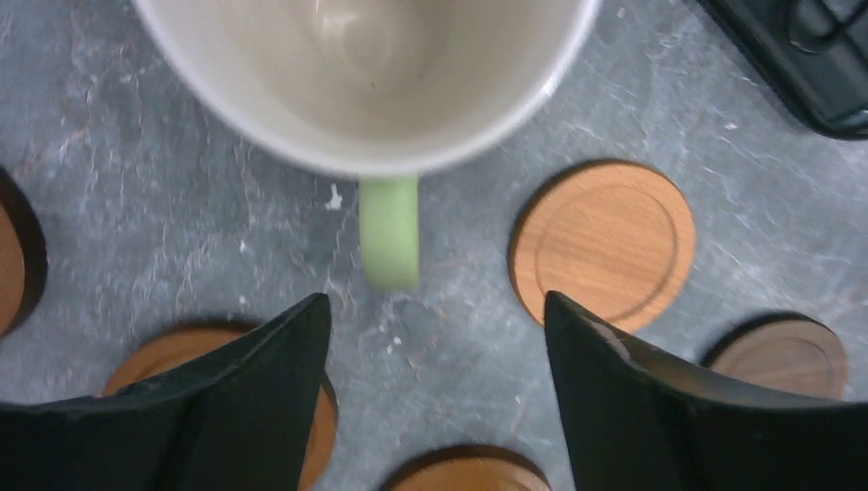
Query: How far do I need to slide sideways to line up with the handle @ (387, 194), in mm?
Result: Left by 9 mm.
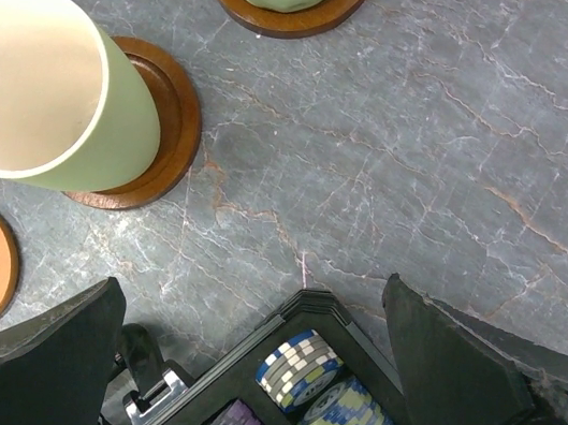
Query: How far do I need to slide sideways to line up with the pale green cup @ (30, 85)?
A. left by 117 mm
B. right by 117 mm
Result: A.
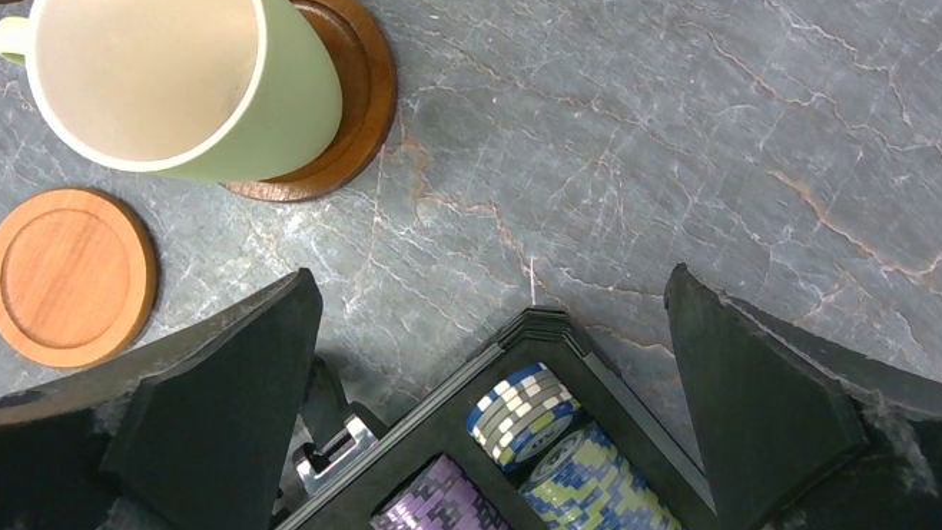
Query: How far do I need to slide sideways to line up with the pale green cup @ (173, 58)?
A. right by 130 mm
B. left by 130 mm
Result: B.
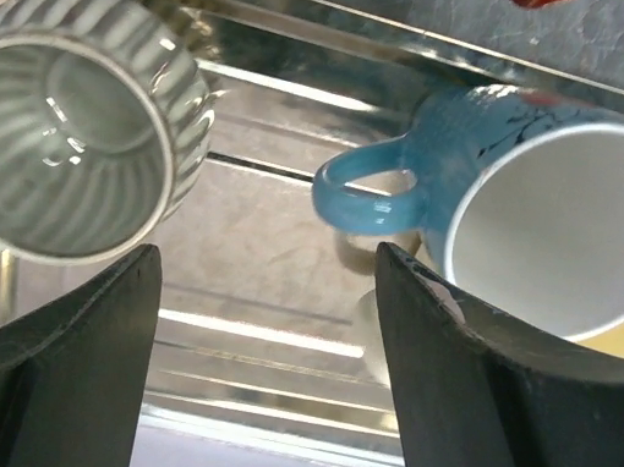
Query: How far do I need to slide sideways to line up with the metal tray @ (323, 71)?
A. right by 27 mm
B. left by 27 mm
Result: A.
